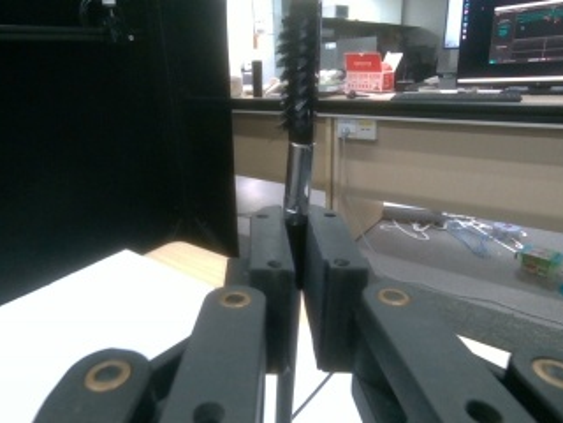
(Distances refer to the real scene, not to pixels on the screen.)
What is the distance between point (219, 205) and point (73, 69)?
65.8 centimetres

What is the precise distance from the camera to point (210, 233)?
1519 millimetres

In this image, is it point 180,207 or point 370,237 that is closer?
point 180,207

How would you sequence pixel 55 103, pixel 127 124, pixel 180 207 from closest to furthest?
pixel 55 103 < pixel 127 124 < pixel 180 207

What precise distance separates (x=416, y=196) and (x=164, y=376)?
159.4 centimetres

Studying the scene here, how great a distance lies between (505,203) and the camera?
4.533 ft

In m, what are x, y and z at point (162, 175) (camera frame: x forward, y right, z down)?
(1.424, -0.451, -0.137)

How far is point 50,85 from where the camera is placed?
1036 millimetres

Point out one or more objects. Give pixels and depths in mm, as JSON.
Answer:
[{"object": "brush", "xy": [299, 71], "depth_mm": 89}]

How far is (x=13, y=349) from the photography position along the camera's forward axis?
37.3 centimetres

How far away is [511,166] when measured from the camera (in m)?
1.32

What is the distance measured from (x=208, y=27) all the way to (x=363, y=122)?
26.81 inches

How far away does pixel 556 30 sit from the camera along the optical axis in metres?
1.44

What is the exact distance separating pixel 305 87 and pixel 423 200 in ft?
5.11

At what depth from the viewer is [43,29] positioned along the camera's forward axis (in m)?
1.01

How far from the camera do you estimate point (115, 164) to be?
1.25 m

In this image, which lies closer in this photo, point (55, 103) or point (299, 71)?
point (299, 71)

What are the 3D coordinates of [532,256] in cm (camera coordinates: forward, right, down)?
(168.9, 106.6, 19.1)
